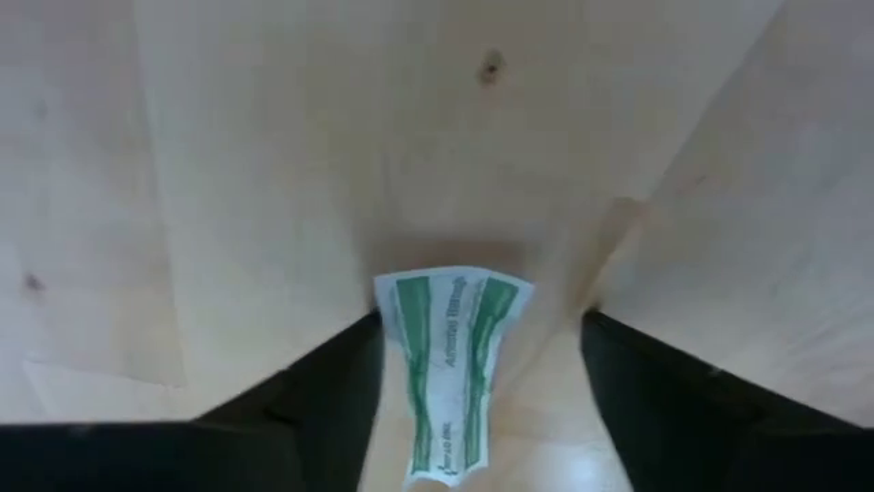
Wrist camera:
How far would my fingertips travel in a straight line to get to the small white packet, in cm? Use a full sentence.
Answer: The straight-line distance between the gripper tips and the small white packet is 2.1 cm.
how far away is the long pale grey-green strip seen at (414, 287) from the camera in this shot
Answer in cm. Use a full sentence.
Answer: The distance from the camera to the long pale grey-green strip seen at (414, 287) comes out to 8.9 cm.
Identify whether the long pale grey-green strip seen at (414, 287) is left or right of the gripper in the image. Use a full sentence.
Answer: The lateral correction needed for the long pale grey-green strip seen at (414, 287) is to the left.
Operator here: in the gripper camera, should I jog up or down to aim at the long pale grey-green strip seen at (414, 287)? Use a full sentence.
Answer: Seen from the hand camera, aiming at the long pale grey-green strip seen at (414, 287) calls for a shift up.
